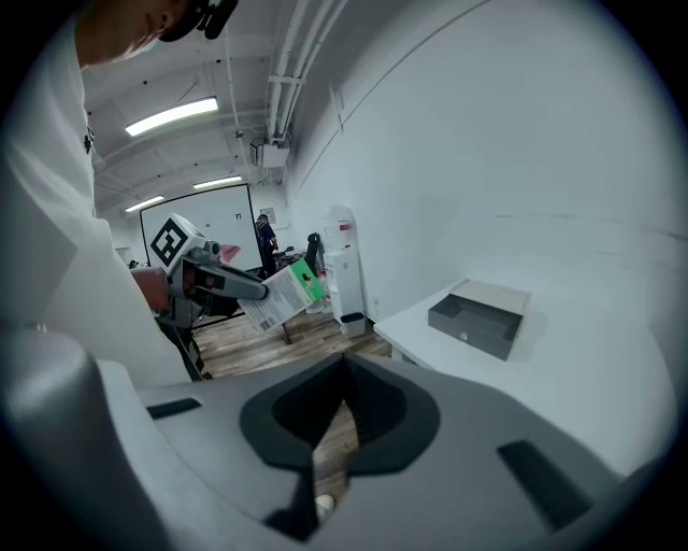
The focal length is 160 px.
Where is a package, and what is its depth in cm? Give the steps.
Location: (283, 295)
Edges: (268, 277), (294, 316)
Span in pixels = √((294 - 268)² + (316 - 277)²) = 47 px
Actual span ≈ 7.2 cm
Distance from the camera = focal length · actual span / span in pixels = 160 · 7.2 / 47 = 24.5 cm
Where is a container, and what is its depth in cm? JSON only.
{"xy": [478, 318], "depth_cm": 40.0}
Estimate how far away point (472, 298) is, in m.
0.405
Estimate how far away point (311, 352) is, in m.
1.413
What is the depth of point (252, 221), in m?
1.448
